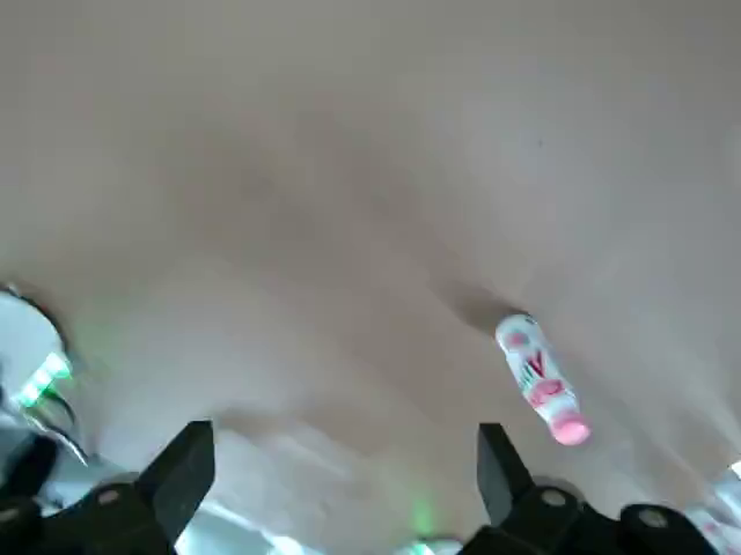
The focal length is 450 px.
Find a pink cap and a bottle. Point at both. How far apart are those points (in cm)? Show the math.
Pink cap: pixel (570, 428), depth ≈ 54.9 cm
Bottle: pixel (549, 393), depth ≈ 57.0 cm
Offset in the image plane ≈ 4.2 cm
Depth offset = 57.0 - 54.9 = 2.1 cm
Total distance = √(offset in the image plane² + depth offset²) = √(4.2² + 2.1²) = 4.7 cm
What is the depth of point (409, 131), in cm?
52.2
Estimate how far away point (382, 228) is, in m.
0.59
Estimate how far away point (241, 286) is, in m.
0.63
